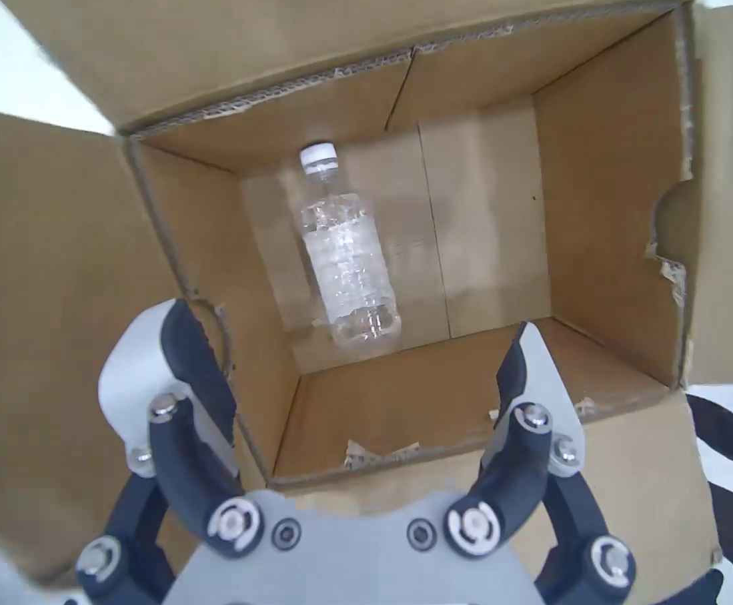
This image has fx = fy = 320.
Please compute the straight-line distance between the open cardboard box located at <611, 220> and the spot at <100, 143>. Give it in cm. ~32.5 cm
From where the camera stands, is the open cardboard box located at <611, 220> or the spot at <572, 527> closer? the spot at <572, 527>
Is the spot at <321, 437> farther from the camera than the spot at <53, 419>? yes
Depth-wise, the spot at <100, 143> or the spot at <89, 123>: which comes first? the spot at <100, 143>
